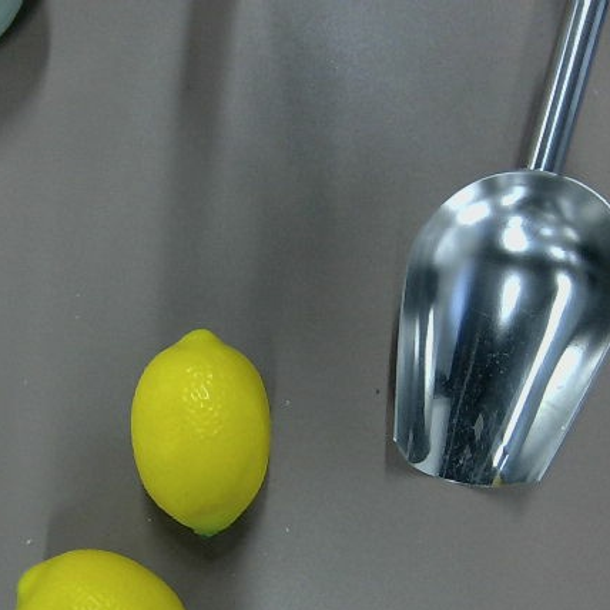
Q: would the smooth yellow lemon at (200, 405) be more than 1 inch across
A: Yes.
